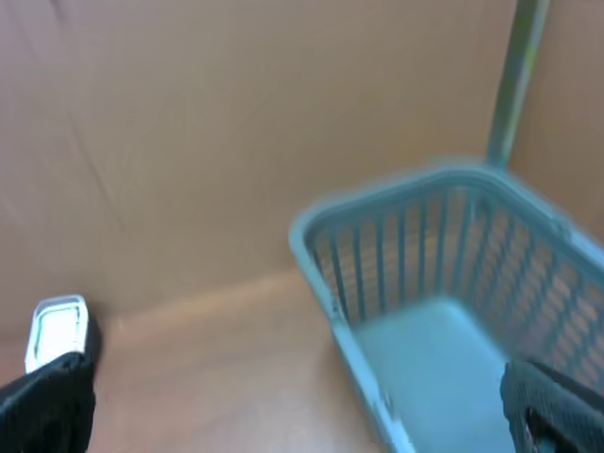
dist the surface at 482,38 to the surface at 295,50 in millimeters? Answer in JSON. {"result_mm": 289}
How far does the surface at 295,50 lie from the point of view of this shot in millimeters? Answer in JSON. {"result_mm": 566}
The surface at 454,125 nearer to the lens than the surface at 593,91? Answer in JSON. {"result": false}
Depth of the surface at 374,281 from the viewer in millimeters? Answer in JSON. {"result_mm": 623}
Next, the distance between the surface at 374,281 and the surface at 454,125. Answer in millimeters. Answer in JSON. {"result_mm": 310}
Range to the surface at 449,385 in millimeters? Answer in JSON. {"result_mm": 587}
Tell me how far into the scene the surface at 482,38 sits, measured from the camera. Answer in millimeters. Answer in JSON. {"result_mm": 608}
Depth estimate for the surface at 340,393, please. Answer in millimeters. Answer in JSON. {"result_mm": 627}
